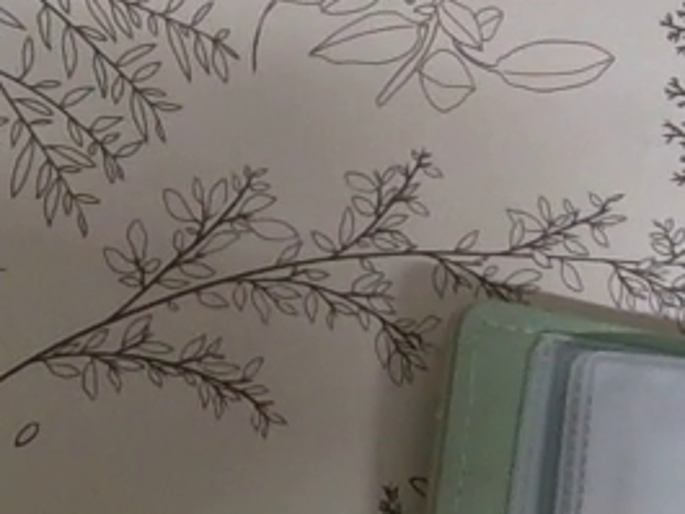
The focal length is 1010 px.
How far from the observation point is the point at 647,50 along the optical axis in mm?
172

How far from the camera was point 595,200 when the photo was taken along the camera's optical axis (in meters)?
0.165

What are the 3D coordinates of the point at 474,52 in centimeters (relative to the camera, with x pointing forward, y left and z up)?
(16.2, -2.0, 3.2)

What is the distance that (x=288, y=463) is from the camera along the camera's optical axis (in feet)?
0.473

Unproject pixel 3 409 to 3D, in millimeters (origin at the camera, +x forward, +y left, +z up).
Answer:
(134, 47, -21)

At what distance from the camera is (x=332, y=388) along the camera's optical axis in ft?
0.485

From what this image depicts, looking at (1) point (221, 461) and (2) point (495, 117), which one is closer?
(1) point (221, 461)

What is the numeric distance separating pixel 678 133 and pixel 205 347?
0.086 metres

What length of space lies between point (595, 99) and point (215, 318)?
7.2 centimetres

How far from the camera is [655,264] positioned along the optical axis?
0.166 m

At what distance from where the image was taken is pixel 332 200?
0.152m

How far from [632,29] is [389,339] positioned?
6.7cm

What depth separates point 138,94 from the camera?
0.146 m

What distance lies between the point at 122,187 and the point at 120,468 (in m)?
0.040

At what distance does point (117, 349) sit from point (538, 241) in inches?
2.65

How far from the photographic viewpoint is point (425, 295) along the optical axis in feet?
0.506

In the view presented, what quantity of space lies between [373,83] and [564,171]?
3.4 centimetres

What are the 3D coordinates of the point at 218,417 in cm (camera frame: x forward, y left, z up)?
(14.2, 1.8, -2.3)

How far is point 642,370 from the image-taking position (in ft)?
0.492
